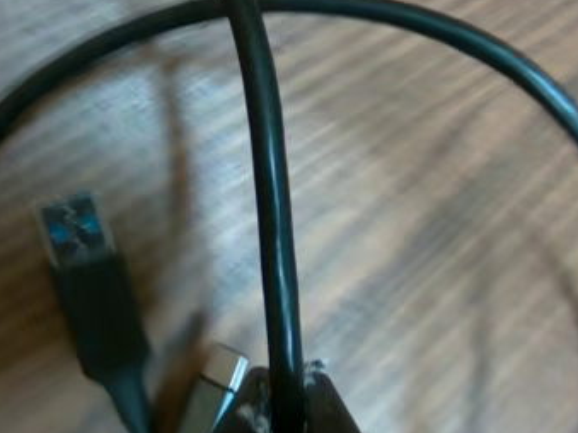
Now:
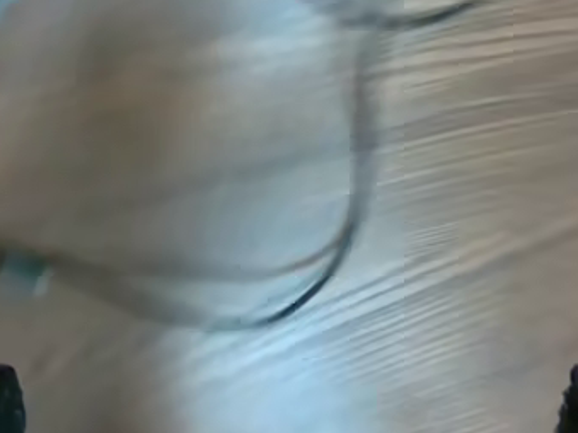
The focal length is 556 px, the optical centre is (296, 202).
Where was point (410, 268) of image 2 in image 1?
out of view
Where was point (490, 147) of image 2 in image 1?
out of view
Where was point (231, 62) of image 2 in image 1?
out of view
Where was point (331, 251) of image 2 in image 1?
out of view
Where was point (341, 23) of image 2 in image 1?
out of view
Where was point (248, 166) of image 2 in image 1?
out of view
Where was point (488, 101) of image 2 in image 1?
out of view
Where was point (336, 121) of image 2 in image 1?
out of view
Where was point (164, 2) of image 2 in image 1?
out of view
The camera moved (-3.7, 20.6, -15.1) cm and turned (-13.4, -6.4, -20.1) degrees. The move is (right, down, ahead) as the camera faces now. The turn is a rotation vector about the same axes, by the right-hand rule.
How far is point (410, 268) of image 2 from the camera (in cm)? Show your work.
Same point in image 1: out of view, so can't triangulate
Depth ≈ 37.4 cm
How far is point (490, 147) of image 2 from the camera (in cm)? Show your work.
Same point in image 1: out of view, so can't triangulate
Depth ≈ 35.6 cm
